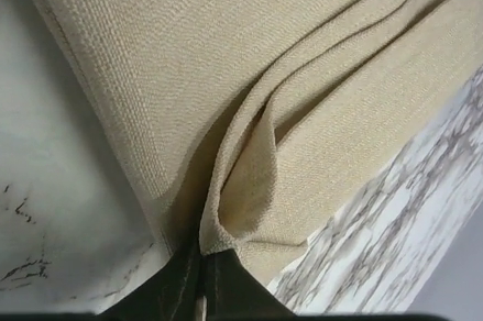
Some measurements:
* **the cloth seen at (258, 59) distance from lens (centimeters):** 13.7
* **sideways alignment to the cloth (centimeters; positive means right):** 1.7
